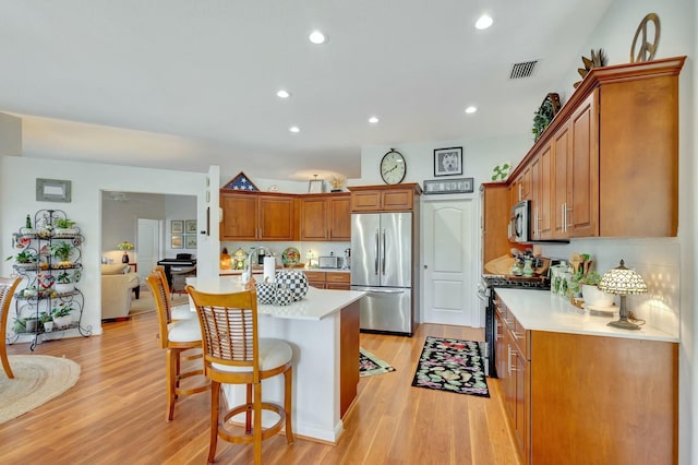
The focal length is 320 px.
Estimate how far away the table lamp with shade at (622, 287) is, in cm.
169.4
